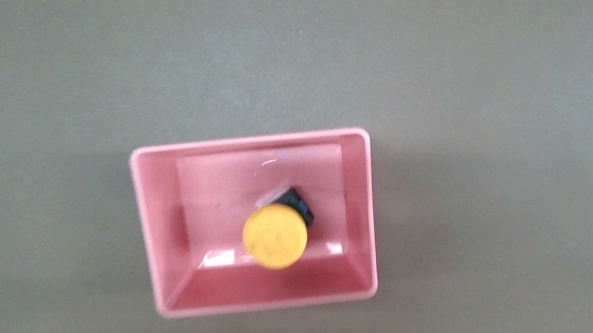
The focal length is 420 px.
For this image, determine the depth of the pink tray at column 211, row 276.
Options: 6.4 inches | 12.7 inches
12.7 inches
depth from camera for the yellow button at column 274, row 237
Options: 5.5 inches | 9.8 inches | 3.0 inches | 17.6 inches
9.8 inches
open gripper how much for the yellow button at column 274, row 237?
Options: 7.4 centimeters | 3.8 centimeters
3.8 centimeters
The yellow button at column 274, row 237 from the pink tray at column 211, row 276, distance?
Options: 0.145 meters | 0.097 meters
0.097 meters
